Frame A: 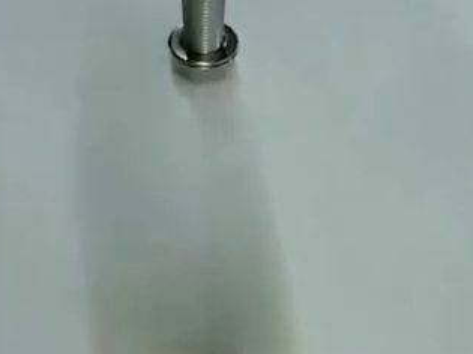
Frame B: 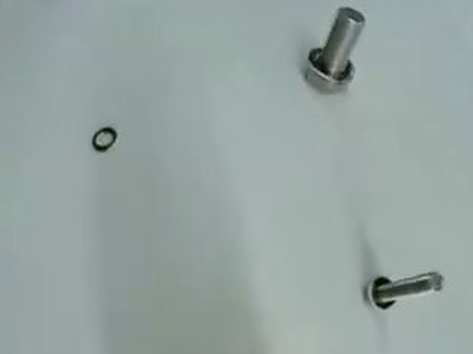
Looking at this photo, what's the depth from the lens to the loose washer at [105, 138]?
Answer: 205 mm
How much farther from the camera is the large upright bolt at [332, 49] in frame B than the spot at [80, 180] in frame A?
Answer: 59 mm
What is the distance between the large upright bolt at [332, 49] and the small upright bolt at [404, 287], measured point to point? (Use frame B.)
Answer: 156 mm
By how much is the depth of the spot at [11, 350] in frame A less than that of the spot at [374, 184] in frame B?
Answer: 94 mm
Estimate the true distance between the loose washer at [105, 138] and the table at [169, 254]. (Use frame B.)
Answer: 93 mm
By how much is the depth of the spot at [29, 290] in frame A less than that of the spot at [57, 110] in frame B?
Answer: 95 mm
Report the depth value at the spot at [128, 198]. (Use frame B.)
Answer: 186 mm
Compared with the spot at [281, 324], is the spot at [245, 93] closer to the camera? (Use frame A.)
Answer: no
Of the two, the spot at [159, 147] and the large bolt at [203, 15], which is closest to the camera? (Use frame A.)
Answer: the large bolt at [203, 15]
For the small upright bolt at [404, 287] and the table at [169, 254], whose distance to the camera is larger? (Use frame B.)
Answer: the table
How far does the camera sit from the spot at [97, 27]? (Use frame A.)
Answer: 183 mm
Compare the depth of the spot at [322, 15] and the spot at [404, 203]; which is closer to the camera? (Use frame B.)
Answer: the spot at [404, 203]
